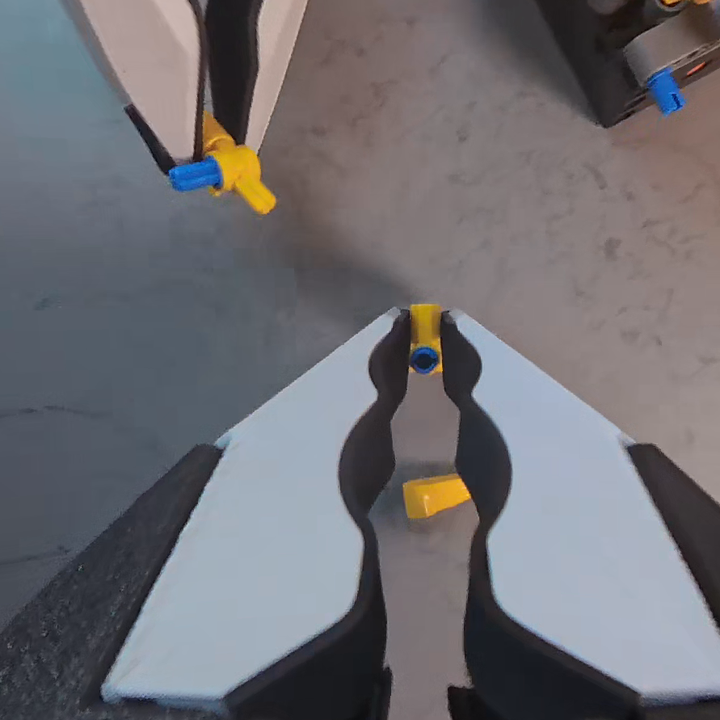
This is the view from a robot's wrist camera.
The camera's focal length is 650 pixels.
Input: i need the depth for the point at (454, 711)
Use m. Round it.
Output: 0.16 metres.
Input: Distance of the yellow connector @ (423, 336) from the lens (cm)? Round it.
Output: 15 centimetres.
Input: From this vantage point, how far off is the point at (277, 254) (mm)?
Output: 169 millimetres.
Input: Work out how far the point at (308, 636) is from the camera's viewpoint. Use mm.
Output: 68 millimetres.
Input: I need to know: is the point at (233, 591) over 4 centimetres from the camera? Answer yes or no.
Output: Yes.
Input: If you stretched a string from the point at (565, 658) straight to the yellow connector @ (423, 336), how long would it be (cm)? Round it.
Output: 9 centimetres.
